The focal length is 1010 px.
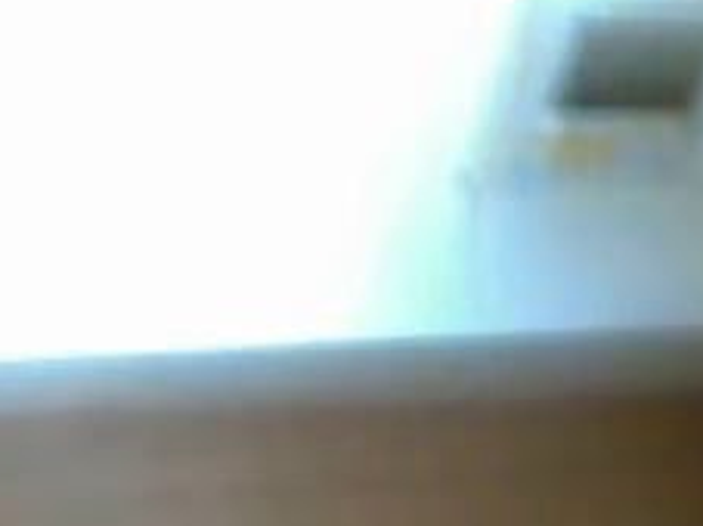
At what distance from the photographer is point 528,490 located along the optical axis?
589 millimetres

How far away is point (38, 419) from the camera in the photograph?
1.814ft

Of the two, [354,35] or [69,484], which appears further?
[69,484]

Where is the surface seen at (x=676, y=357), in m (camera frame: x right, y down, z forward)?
(0.221, 0.065, 0.697)

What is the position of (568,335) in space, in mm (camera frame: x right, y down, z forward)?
(145, 49, 683)

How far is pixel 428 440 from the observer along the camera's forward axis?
0.60 meters

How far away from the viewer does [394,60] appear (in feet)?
1.62

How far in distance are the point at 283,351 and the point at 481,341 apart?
13.3cm

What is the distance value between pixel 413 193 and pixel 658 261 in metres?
0.19

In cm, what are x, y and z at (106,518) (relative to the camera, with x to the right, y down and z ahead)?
(-12.8, 13.3, 51.9)

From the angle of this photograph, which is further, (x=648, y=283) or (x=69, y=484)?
(x=648, y=283)

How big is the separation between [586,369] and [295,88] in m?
0.30

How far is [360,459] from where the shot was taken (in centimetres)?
58.0

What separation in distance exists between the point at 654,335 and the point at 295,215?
0.30 meters

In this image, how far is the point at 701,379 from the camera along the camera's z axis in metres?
0.69

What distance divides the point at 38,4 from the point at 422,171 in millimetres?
221

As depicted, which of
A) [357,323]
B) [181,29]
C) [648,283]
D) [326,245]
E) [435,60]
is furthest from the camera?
[648,283]

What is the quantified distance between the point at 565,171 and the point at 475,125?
0.07m

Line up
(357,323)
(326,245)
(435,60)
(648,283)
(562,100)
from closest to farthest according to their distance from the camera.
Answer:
(435,60), (562,100), (326,245), (357,323), (648,283)

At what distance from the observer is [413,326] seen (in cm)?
63.8

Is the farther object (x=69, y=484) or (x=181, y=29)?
(x=69, y=484)

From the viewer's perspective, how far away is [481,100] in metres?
0.52

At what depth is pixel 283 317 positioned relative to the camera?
60.5cm
